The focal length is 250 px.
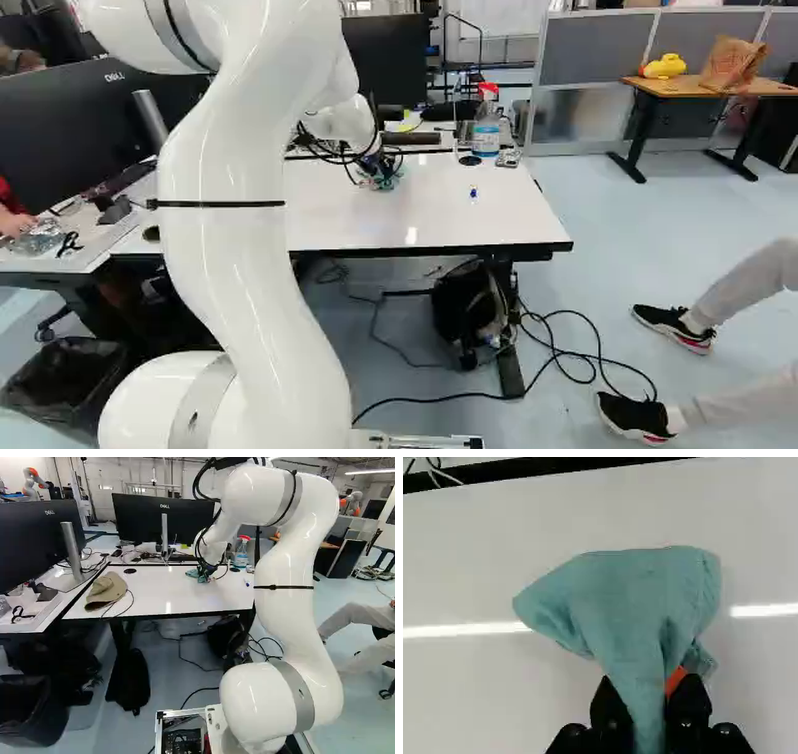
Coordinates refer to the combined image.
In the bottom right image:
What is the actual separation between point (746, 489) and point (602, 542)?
169mm

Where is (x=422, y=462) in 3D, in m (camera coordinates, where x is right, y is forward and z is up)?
(-0.220, 0.366, 0.178)

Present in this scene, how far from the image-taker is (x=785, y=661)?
0.179 metres

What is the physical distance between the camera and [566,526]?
28.6 centimetres

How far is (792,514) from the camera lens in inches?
9.14

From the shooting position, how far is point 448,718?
0.749 feet

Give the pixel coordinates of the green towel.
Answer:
(630, 598)

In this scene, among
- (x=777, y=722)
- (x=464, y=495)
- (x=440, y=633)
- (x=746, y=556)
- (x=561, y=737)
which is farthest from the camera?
(x=464, y=495)

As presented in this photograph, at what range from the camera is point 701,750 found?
0.333 ft

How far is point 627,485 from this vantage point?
29.2 centimetres

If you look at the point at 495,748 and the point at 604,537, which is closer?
the point at 495,748

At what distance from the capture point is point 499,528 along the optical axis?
304mm

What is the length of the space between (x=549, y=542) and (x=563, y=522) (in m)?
0.029

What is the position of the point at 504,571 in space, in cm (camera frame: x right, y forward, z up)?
(-9.5, 27.9, 3.4)

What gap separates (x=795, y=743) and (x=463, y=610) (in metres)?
0.317

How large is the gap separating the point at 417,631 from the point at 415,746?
0.105 meters

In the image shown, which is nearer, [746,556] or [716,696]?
[716,696]

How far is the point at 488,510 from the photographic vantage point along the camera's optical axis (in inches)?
12.56
